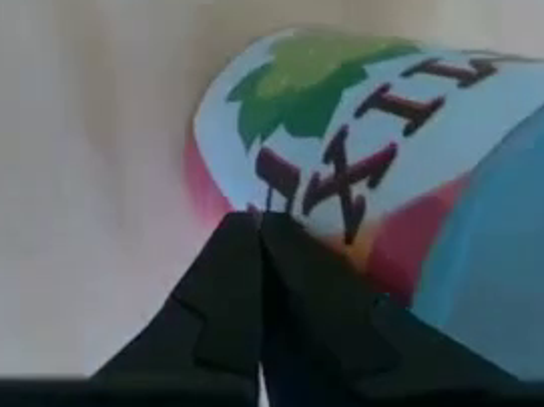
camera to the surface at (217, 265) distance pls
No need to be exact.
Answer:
3 inches
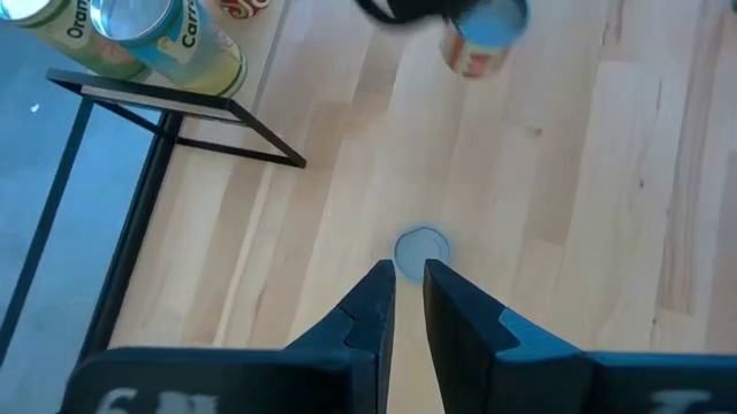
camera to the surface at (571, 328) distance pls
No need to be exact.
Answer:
15 inches
